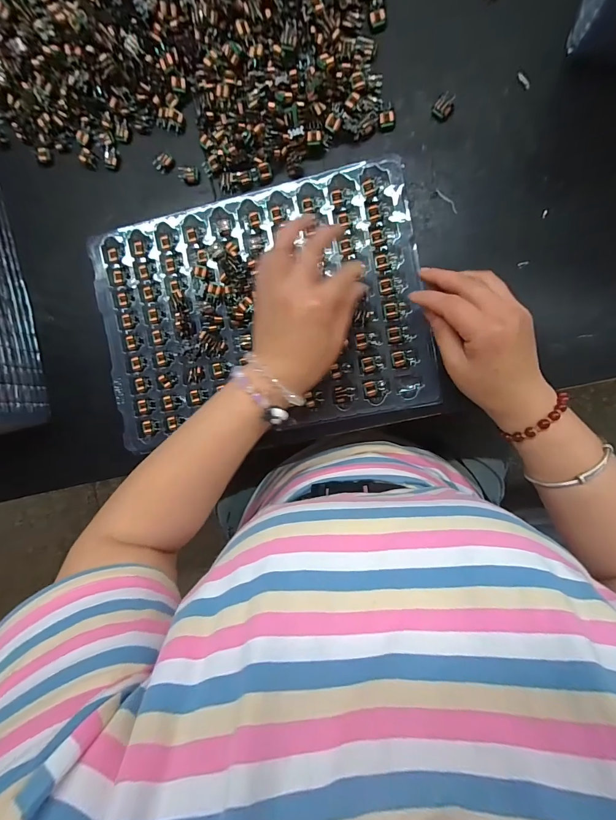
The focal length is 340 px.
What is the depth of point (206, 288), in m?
0.34
